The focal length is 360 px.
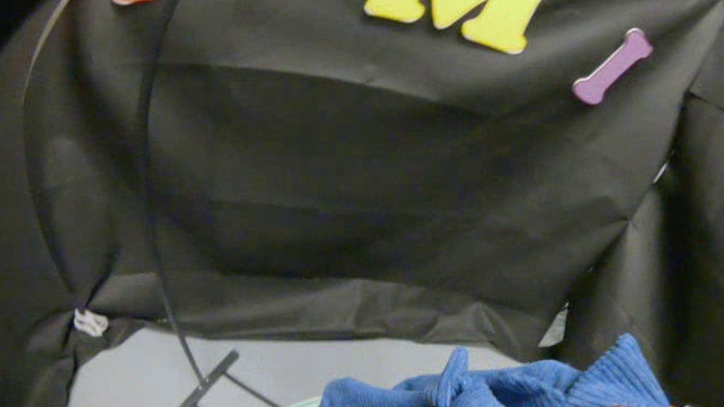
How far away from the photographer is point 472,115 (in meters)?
0.641

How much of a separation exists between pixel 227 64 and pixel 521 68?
54.9 cm

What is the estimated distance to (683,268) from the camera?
576 millimetres

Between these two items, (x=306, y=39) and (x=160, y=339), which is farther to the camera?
(x=160, y=339)

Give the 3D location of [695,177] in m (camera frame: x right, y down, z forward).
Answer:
(0.789, -0.124, 0.566)

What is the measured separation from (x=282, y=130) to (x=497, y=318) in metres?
0.829

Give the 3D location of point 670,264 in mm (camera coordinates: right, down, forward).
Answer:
(779, 146, 623)

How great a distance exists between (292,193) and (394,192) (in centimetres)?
21.1

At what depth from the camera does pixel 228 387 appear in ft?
2.620

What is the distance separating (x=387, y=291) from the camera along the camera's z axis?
2.919 feet

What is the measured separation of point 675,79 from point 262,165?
3.188 ft

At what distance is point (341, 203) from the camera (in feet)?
2.428

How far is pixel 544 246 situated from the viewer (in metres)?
0.802

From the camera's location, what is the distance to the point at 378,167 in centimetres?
69.8

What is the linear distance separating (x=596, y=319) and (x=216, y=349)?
115.1 centimetres

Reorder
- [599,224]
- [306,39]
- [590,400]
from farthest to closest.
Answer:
[599,224] > [306,39] > [590,400]

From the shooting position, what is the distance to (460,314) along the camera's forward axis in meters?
0.933

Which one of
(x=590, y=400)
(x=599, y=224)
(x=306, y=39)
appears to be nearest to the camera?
(x=590, y=400)

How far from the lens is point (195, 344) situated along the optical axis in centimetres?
89.0

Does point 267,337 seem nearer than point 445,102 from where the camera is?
No

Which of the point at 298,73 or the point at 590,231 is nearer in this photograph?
the point at 298,73

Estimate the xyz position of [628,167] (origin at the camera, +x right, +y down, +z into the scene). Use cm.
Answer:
(64.4, -13.5, 68.2)

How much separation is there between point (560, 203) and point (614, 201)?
0.540 ft
